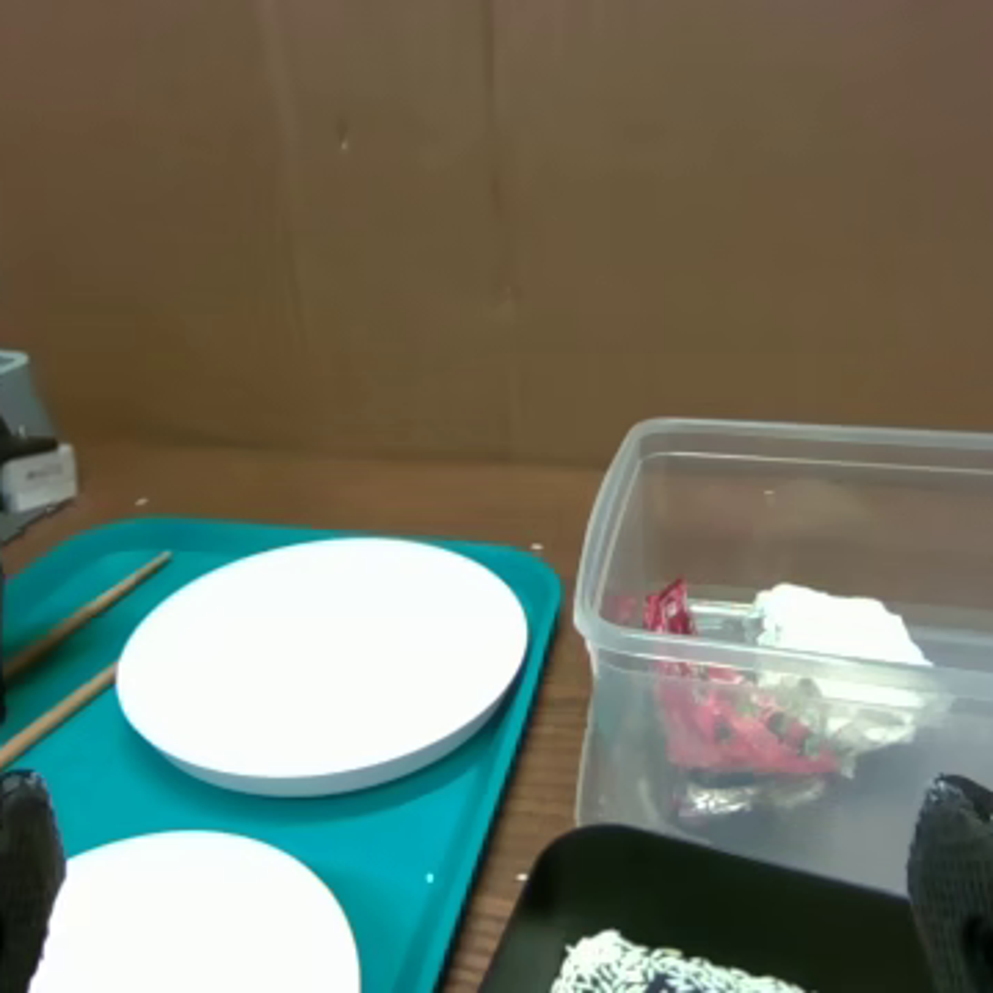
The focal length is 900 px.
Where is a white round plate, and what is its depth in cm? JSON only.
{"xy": [318, 666], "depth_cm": 41.8}
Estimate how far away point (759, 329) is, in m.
0.563
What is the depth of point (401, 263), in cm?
60.6
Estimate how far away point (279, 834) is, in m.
0.334
